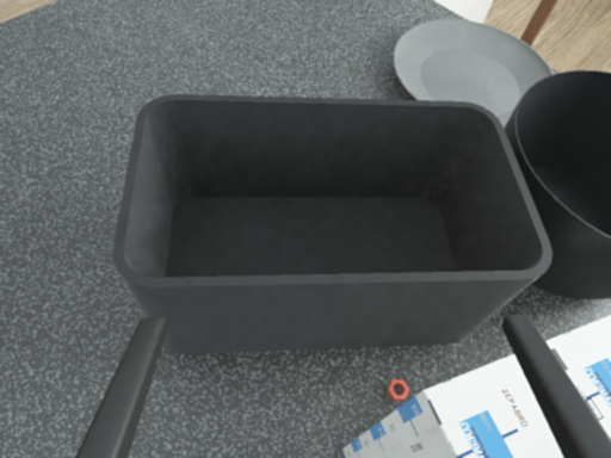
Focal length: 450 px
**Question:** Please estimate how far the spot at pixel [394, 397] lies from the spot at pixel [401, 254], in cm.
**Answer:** 14.6

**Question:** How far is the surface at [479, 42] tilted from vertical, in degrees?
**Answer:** 69

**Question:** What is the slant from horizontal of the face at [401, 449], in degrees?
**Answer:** 90

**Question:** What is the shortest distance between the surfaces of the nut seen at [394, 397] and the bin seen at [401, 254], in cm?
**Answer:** 3.3

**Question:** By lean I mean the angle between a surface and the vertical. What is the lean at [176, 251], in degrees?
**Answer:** 89

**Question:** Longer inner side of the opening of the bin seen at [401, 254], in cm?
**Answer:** 29.4

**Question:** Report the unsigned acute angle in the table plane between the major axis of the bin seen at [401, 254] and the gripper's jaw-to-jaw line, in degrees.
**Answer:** 3

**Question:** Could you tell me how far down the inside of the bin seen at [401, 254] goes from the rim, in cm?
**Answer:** 13.7

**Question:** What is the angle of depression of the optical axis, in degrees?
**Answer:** 58

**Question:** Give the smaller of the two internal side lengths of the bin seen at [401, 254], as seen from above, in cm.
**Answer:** 16.2

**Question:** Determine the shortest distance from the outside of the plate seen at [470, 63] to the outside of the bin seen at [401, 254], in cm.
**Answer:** 11.5

